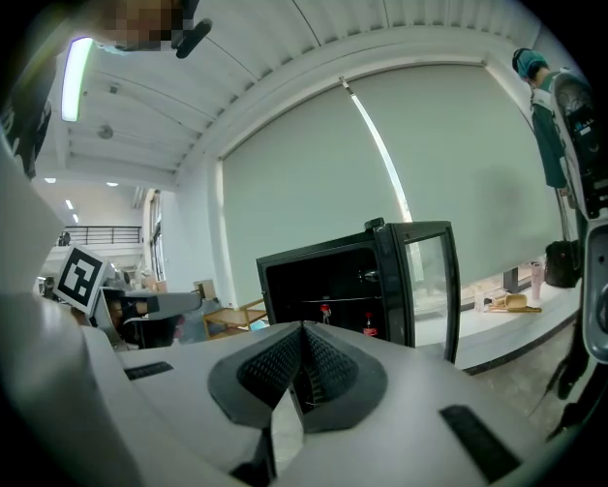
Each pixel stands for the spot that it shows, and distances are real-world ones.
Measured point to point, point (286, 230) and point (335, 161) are 2.3 feet apart.
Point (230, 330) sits 4.1 feet from the camera.
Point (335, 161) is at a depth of 3.5 feet.
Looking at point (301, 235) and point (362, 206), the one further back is point (301, 235).
